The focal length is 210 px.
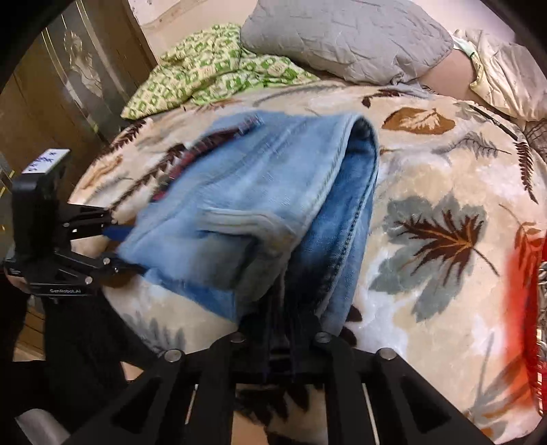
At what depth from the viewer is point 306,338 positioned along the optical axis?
0.079m

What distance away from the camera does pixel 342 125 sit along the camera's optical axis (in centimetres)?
11.7

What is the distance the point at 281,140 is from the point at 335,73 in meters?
0.462

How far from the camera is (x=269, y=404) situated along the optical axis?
0.121m

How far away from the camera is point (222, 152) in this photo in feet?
0.489

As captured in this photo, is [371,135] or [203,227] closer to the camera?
[203,227]

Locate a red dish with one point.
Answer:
(527, 291)

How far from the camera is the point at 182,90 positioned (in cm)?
44.6

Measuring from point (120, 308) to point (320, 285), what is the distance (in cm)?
23.8

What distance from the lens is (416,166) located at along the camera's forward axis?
6.24 inches

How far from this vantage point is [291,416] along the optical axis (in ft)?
0.370

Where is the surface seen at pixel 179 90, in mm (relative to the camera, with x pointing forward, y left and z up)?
(448, 283, 439)

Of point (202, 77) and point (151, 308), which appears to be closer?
point (151, 308)

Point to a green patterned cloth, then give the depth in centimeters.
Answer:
(212, 79), 43.5 centimeters

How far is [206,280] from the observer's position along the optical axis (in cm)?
9.0

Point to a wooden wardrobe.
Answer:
[68, 102]

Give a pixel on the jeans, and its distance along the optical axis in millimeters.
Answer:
(259, 205), 99 millimeters

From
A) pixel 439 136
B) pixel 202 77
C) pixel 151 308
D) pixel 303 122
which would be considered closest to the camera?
pixel 303 122

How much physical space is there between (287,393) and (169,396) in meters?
0.105

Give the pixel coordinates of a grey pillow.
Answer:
[345,37]

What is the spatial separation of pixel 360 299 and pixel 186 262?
11.6 cm

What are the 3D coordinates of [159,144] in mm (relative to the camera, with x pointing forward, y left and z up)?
(387, 267, 220)
